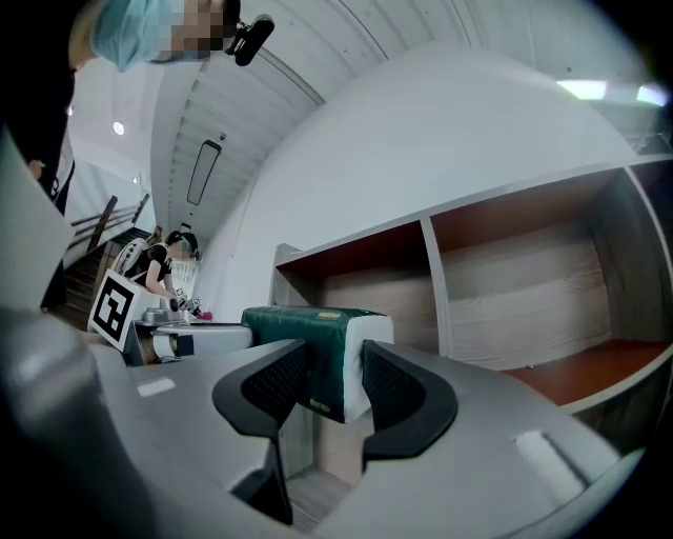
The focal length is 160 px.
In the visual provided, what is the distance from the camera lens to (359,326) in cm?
10.0

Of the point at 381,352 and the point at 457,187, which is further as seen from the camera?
the point at 457,187

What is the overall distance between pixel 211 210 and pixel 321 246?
3142 mm

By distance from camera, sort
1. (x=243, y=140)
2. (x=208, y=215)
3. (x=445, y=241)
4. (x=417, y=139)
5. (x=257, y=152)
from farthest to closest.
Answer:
(x=208, y=215) > (x=257, y=152) > (x=243, y=140) > (x=417, y=139) > (x=445, y=241)

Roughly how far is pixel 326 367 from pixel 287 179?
0.959 m

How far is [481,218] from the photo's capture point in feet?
0.489

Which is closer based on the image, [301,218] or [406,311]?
[406,311]

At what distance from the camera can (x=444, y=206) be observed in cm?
14.9

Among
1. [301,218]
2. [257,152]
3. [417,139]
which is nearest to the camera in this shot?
[417,139]

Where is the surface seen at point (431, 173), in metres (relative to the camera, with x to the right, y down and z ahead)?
(0.215, -0.210, 0.299)

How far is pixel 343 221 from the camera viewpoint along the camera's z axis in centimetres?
43.1

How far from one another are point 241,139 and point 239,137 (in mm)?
34

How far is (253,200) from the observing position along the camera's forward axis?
3.907 feet

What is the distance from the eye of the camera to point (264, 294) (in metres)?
0.613

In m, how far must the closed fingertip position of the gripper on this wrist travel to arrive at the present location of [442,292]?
0.113

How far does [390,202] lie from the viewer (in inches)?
13.76

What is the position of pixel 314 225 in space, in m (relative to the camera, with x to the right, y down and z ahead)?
(-0.072, -0.132, 0.512)

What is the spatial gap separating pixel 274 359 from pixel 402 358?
6.2 cm

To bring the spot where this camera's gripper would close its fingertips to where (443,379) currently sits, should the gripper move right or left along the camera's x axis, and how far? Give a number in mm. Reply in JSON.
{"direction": "right", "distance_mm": 49}

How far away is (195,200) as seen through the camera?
1.653m

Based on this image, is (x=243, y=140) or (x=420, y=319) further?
(x=243, y=140)

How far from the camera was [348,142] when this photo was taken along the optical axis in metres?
0.547

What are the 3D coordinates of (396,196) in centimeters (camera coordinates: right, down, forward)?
(14.2, -16.3, 34.4)

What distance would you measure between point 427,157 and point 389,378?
17.74 inches

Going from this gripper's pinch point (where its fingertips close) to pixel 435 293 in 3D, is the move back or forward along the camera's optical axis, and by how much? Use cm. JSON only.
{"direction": "forward", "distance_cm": 3.0}

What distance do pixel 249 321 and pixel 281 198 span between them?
799mm

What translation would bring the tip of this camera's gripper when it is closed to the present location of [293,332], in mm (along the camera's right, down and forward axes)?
(-24, -5, 0)
